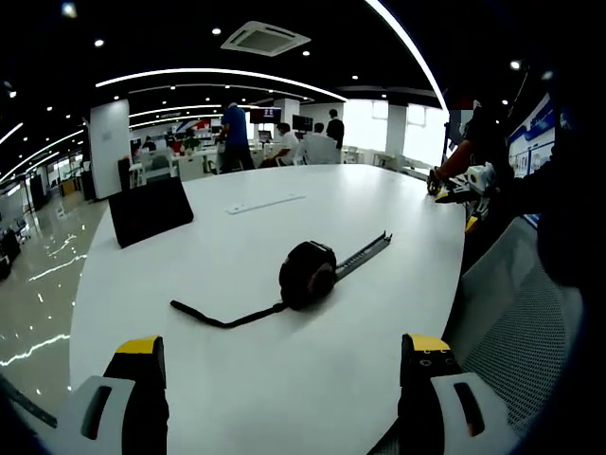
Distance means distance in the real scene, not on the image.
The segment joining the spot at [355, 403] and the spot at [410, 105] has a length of 656.0 cm.
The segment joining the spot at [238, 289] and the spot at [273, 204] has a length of 39.7 cm.
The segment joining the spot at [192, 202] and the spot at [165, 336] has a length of 55.5 cm.
